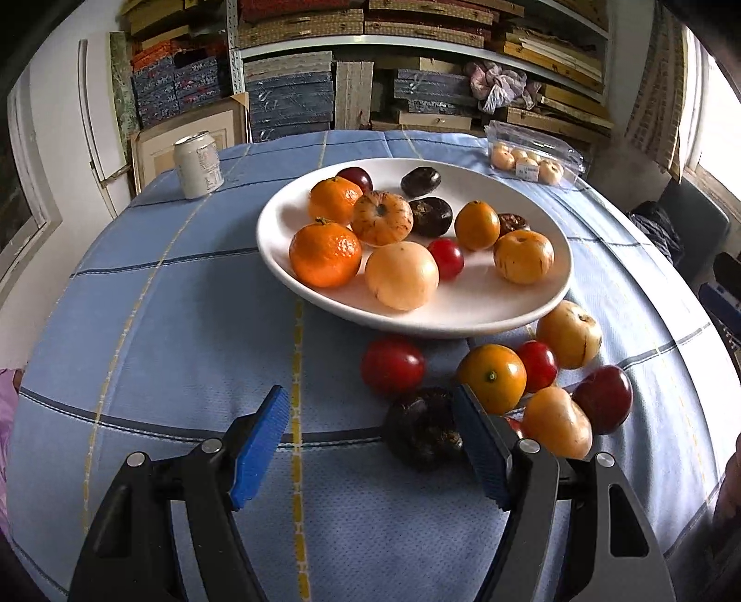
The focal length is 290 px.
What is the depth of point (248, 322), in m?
0.18
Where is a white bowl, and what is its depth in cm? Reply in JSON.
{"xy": [474, 304], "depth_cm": 18.3}
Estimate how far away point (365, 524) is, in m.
0.11
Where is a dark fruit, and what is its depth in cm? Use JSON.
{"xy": [433, 214], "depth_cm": 22.3}
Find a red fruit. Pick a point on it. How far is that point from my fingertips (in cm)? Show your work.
Where the fingertips would meet: at (371, 389), depth: about 13.1 cm
Red fruit: at (392, 368), depth: about 13.4 cm
Forward = object depth - fingertip depth = 13.4 - 13.1 = 0.3 cm
Right of the fingertips: about 1.0 cm
Down from the fingertips: about -0.9 cm
Distance = sqrt(forward^2 + right^2 + down^2) = sqrt(0.3^2 + 1.0^2 + (-0.9)^2) = 1.4 cm
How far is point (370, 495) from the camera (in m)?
0.12
